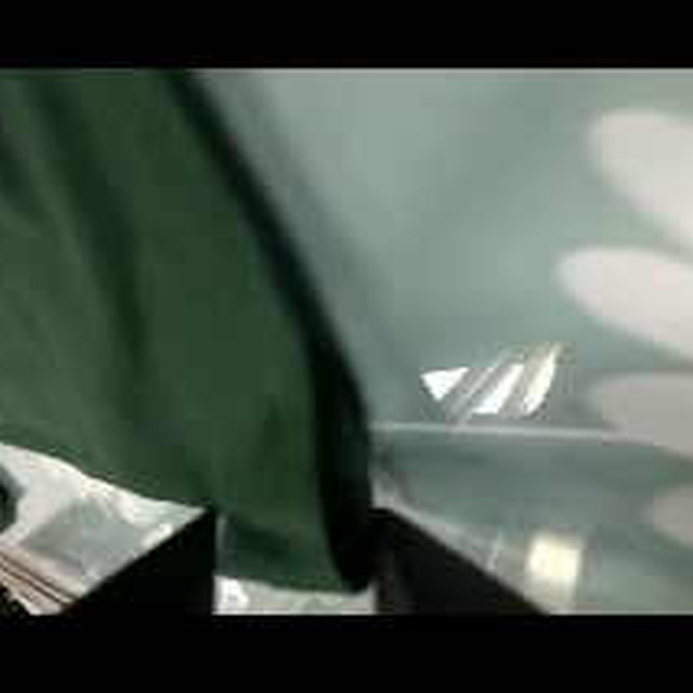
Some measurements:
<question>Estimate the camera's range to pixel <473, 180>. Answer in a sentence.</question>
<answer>The distance between the lens and pixel <473, 180> is 0.102 m.</answer>
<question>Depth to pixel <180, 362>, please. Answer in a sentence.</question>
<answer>Looking through the camera, pixel <180, 362> is about 0.170 m away.</answer>
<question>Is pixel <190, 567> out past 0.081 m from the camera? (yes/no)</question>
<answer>Yes.</answer>
